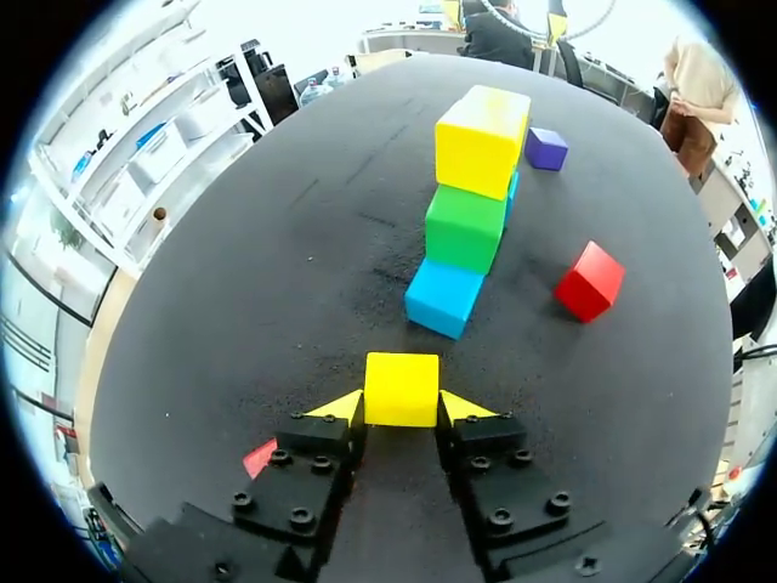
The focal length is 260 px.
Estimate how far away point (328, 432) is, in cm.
7.0
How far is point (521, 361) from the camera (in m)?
0.125
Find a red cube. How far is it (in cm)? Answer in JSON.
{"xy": [589, 288], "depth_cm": 11.0}
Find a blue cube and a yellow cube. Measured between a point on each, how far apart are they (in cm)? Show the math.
Blue cube: at (441, 296), depth ~ 11.4 cm
Yellow cube: at (401, 381), depth ~ 10.0 cm
Difference across the image ~ 3.9 cm
Depth difference = 11.4 - 10.0 = 1.4 cm
Straight-line distance = sqrt(difference across the image**2 + depth difference**2) = sqrt(3.9**2 + 1.4**2) = 4.1 cm
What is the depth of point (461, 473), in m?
0.062
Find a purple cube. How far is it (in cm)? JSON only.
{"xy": [546, 146], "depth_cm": 16.7}
